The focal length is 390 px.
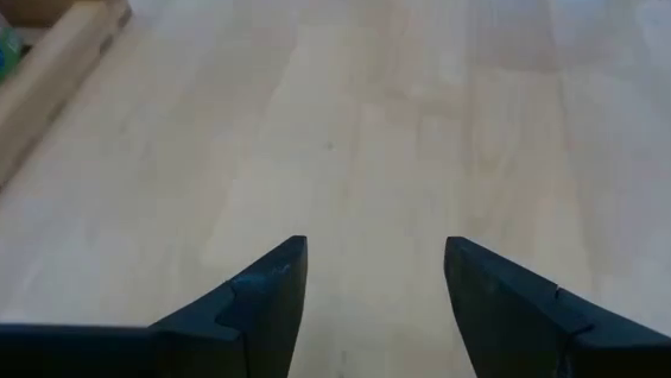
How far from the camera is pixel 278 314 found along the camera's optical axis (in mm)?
78

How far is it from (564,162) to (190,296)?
0.527 feet

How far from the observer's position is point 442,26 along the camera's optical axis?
0.219m

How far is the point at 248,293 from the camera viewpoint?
0.234 feet

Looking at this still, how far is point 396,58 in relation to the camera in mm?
205

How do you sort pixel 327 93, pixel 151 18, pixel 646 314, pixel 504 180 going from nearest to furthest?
pixel 646 314
pixel 504 180
pixel 327 93
pixel 151 18

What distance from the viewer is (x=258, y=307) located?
0.067 meters

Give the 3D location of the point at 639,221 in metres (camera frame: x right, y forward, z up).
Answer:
(0.118, 0.149, -0.013)

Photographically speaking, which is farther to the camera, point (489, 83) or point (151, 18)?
point (151, 18)

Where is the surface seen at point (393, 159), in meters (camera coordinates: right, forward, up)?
(0.025, 0.167, 0.013)

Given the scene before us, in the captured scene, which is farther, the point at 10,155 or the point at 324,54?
the point at 324,54

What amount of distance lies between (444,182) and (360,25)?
11.4cm

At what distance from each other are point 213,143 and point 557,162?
15.1 cm

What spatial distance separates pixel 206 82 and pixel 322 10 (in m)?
0.086

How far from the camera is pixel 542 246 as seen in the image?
14.4 cm

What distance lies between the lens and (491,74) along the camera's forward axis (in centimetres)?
19.7

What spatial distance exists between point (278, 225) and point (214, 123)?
64 mm

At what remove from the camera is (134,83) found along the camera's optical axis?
0.196 metres

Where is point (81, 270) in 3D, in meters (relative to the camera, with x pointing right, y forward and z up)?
(-0.094, 0.140, -0.030)

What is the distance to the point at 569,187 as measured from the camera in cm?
15.8

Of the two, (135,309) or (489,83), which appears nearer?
(135,309)

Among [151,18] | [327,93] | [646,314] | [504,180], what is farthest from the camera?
[151,18]

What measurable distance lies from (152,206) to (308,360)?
87mm
